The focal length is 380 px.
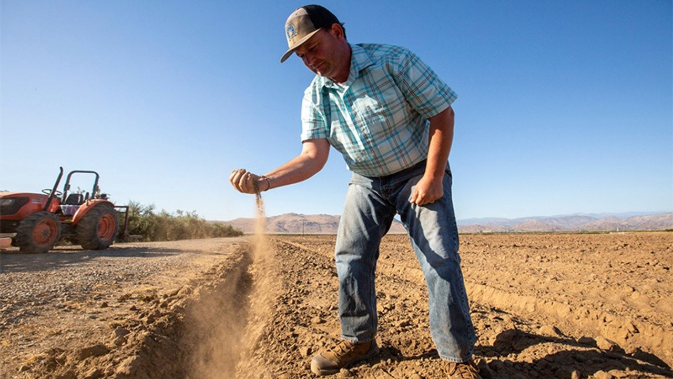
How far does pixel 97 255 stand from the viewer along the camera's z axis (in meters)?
8.10

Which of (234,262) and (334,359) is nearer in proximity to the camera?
(334,359)

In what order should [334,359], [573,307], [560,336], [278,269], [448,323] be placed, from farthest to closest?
[278,269] → [573,307] → [560,336] → [334,359] → [448,323]

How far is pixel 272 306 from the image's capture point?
164 inches

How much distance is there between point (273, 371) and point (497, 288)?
3.90 m

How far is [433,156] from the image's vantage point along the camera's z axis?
2020 mm

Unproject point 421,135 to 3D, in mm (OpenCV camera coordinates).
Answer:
(500, -316, 2250)

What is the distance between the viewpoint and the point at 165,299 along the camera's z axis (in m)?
4.07

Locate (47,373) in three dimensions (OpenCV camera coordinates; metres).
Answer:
(-1.64, 1.04, 2.18)

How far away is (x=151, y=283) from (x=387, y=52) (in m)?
4.56

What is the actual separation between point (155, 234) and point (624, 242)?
915 inches

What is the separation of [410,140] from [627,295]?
4.30m

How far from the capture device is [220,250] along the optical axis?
1200 cm

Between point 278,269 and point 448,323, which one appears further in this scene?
point 278,269

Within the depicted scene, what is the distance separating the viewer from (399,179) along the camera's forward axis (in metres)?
2.26

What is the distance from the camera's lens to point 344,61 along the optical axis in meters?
2.18

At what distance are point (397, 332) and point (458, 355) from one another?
98 cm

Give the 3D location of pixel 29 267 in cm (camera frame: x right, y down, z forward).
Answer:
(-458, 116, 572)

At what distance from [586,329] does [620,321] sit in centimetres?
29

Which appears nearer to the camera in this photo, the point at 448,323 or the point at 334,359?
the point at 448,323

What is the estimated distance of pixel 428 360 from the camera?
2.30 meters

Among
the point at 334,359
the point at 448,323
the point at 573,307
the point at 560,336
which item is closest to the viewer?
the point at 448,323

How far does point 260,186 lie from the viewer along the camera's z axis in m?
2.14
